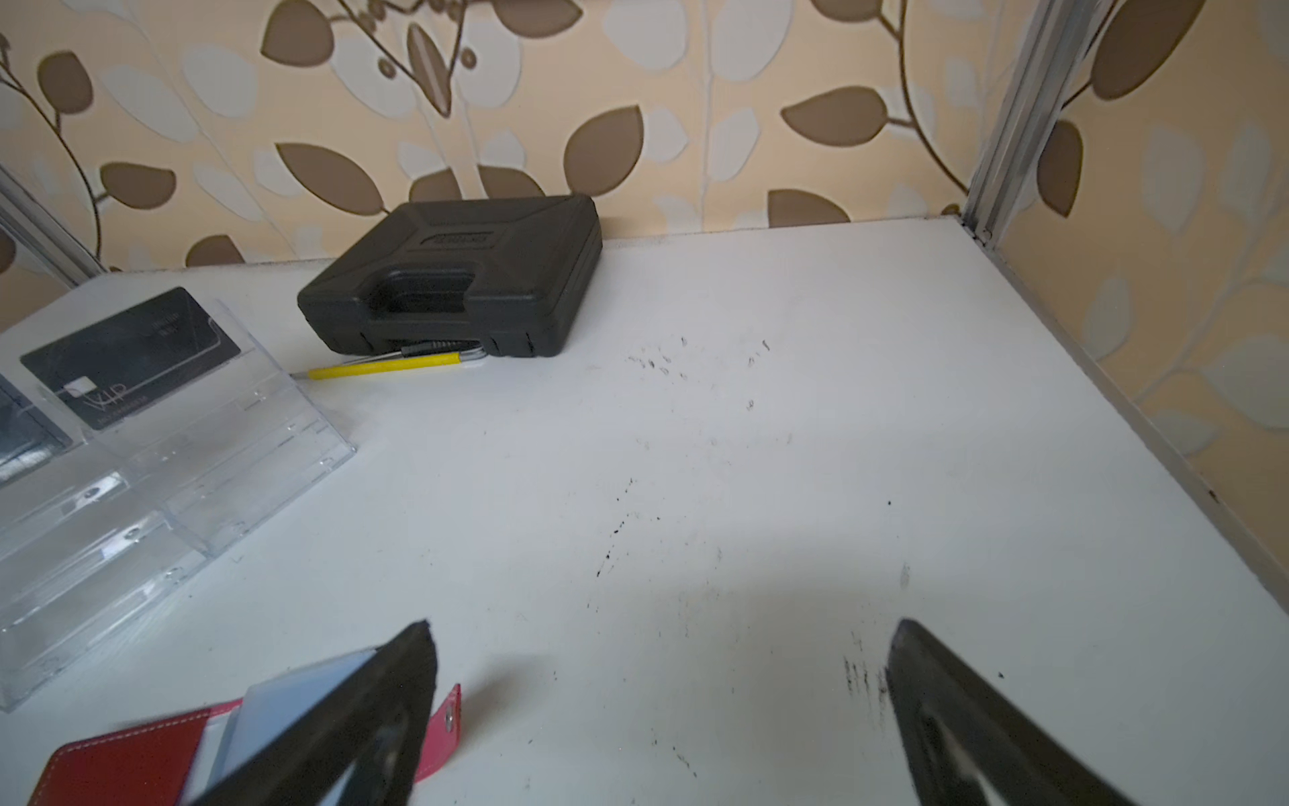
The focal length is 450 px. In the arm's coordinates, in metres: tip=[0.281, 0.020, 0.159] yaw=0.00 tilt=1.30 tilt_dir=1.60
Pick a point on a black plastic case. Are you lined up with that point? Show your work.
Black plastic case: at (460, 273)
Going straight down, the gripper lands at: (694, 796)
Error right in the image: about -0.182 m
Error up in the image: about 0.324 m
Image right, in the arm's axes = (cos(yaw), sin(yaw)) = (cos(0.00), sin(0.00)) = (1.000, 0.000)
Image up, in the arm's axes = (-sin(yaw), cos(yaw)) = (0.000, 1.000)
Move = error right * image right + error up * image up = -0.182 * (1.000, 0.000) + 0.324 * (0.000, 1.000) = (-0.182, 0.324) m
Goal = tip + move = (0.281, 0.020) + (-0.182, 0.324) = (0.099, 0.344) m
Length of the move = sqrt((-0.182)^2 + 0.324^2) = 0.372 m
Lined up (within 0.02 m)? 0.372 >= 0.02, so no
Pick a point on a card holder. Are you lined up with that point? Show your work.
Card holder: at (126, 768)
Going straight down, the gripper lands at: (694, 796)
Error right in the image: about -0.272 m
Error up in the image: about 0.012 m
Image right, in the arm's axes = (cos(yaw), sin(yaw)) = (cos(0.00), sin(0.00)) = (1.000, 0.000)
Image up, in the arm's axes = (-sin(yaw), cos(yaw)) = (0.000, 1.000)
Move = error right * image right + error up * image up = -0.272 * (1.000, 0.000) + 0.012 * (0.000, 1.000) = (-0.272, 0.012) m
Goal = tip + move = (0.281, 0.020) + (-0.272, 0.012) = (0.009, 0.032) m
Length of the move = sqrt((-0.272)^2 + 0.012^2) = 0.272 m
Lined up (within 0.02 m)? 0.272 >= 0.02, so no
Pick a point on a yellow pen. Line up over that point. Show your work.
Yellow pen: at (383, 367)
Going straight down, the gripper lands at: (694, 796)
Error right in the image: about -0.265 m
Error up in the image: about 0.282 m
Image right, in the arm's axes = (cos(yaw), sin(yaw)) = (cos(0.00), sin(0.00)) = (1.000, 0.000)
Image up, in the arm's axes = (-sin(yaw), cos(yaw)) = (0.000, 1.000)
Move = error right * image right + error up * image up = -0.265 * (1.000, 0.000) + 0.282 * (0.000, 1.000) = (-0.265, 0.282) m
Goal = tip + move = (0.281, 0.020) + (-0.265, 0.282) = (0.016, 0.302) m
Length of the move = sqrt((-0.265)^2 + 0.282^2) = 0.387 m
Lined up to begin with (within 0.02 m)? 0.387 >= 0.02, so no
